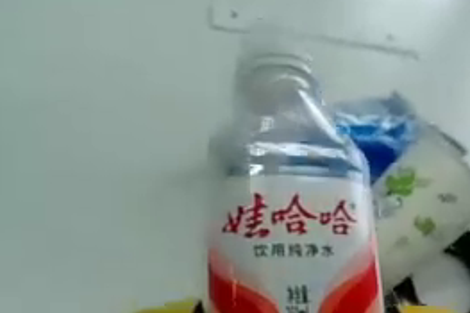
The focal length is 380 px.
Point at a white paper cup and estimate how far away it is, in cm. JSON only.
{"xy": [431, 197], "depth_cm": 20.7}
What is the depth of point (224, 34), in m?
0.42
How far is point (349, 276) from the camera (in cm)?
9.0
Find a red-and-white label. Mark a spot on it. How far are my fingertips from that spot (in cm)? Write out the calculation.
Where the fingertips would meet: pixel (279, 290), depth ≈ 12.4 cm
Red-and-white label: pixel (295, 281), depth ≈ 8.6 cm
Ahead = object depth - fingertip depth = 8.6 - 12.4 = -3.8 cm
Right of the fingertips ≈ 0.5 cm
Down from the fingertips ≈ -1.8 cm
Distance = sqrt(ahead^2 + right^2 + down^2) = sqrt((-3.8)^2 + 0.5^2 + (-1.8)^2) = 4.2 cm
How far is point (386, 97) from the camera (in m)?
0.37
